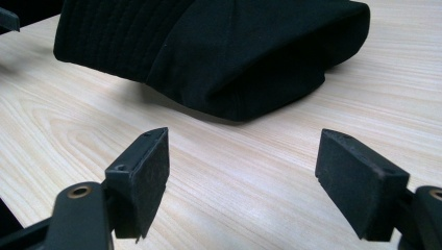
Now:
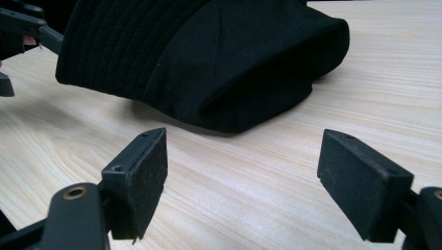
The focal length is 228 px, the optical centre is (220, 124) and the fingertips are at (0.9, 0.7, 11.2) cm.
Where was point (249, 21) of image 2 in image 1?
[265, 1]
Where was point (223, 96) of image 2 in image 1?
[233, 82]
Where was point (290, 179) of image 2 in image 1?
[300, 172]
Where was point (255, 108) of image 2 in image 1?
[266, 97]
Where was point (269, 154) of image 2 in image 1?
[278, 145]
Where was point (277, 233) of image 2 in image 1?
[287, 229]
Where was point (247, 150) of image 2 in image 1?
[255, 140]
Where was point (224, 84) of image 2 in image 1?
[236, 69]
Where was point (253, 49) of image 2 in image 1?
[269, 32]
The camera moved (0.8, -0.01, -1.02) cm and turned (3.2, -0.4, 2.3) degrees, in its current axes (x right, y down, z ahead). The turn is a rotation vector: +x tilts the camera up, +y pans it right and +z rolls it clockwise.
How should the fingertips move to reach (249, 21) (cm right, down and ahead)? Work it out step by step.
Same point in image 1: (265, 1)
Lens distortion: small
Without the rotation = (265, 1) rotated by (-3.2, 0.4, -2.3) degrees = (261, 15)
Shift in x = 261 − 249 = 12 px
Pixels from centre = 261 − 220 = 41 px
Depth = (focal length × move right − pixels from centre × move ahead) / shift = (228 × 0.8 − 41 × (-1.02)) / 12 = (182.4 − (-41.82)) / 12 = 224.22 / 12 = 18.7 cm
Right of the camera ≈ 2.4 cm
Down from the camera ≈ -8.6 cm
Offset = (right, down, depth) − fingertips = (2.4, -8.6, 18.7) − (0.9, 0.7, 11.2) = (1.5, -9.3, 7.5) cm
Between the fingers? no
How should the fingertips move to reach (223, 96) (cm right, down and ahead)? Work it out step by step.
Same point in image 1: (233, 82)
Lens distortion: small
Without the rotation = (233, 82) rotated by (-3.2, 0.4, -2.3) degrees = (233, 95)
Shift in x = 233 − 223 = 10 px
Pixels from centre = 233 − 220 = 13 px
Depth = (focal length × move right − pixels from centre × move ahead) / shift = (228 × 0.8 − 13 × (-1.02)) / 10 = (182.4 − (-13.26)) / 10 = 195.66 / 10 = 19.6 cm
Right of the camera = (x − centre x) × depth / focal length = (223 − 220) × 19.6 / 228 = 0.3 cm
Down from the camera = (y − centre y) × depth / focal length = (96 − 124) × 19.6 / 228 = -2.4 cm
Offset = (right, down, depth) − fingertips = (0.3, -2.4, 19.6) − (0.9, 0.7, 11.2) = (-0.6, -3.1, 8.4) cm
Between the fingers? no
